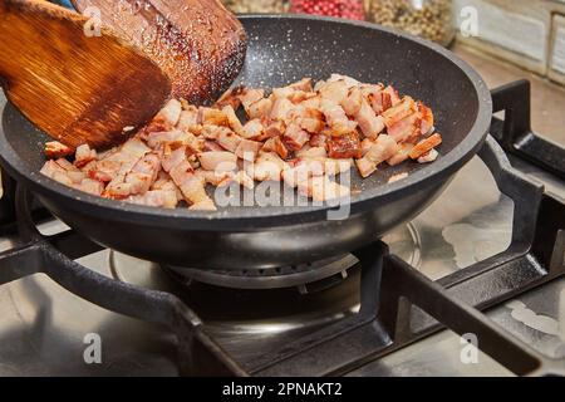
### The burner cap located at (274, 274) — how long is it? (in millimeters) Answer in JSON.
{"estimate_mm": 95}

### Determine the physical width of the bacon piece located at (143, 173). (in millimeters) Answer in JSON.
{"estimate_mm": 13}

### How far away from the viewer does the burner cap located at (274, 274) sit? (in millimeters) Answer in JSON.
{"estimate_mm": 663}

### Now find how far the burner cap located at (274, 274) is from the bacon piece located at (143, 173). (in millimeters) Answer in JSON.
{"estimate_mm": 83}

